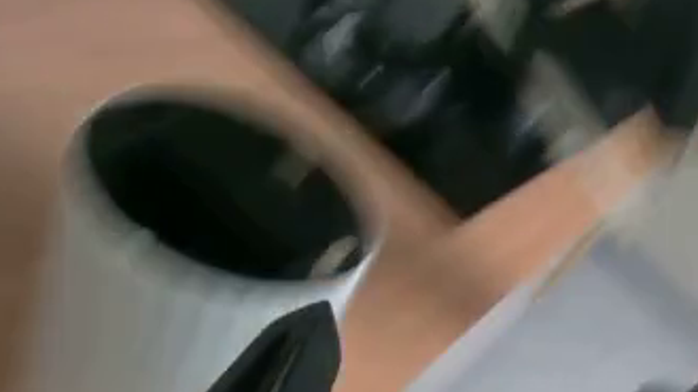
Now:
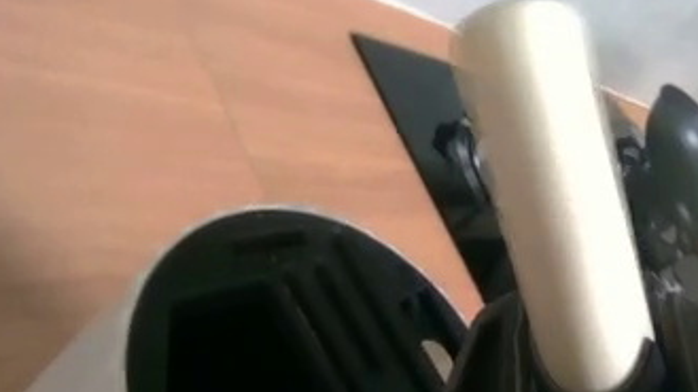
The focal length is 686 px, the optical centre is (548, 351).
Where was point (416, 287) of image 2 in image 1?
[262, 132]
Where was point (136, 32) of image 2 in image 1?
[10, 48]
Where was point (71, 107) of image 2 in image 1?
out of view
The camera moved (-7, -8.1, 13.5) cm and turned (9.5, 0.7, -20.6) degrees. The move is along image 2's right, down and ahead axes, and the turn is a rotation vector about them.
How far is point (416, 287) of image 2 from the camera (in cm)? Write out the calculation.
In image 1: (262, 132)
Lens distortion: small
With the camera's turn undone = (262, 132) rotated by (-9.5, -0.7, 20.6) degrees = (338, 166)
Disparity in y = 166 - 287 = -121 px
Pixels from centre = 166 - 351 = -185 px
Depth = (focal length * move down - pixels from centre * move ahead) / disparity = (686 * (-8.1) - (-185) * 13.5) / (-121) = (-5556.6 - (-2497.5)) / (-121) = -3059.1 / (-121) = 25.3 cm
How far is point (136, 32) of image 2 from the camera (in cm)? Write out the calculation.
In image 1: (10, 48)
Lens distortion: too large to triangulate
Depth: about 45.0 cm
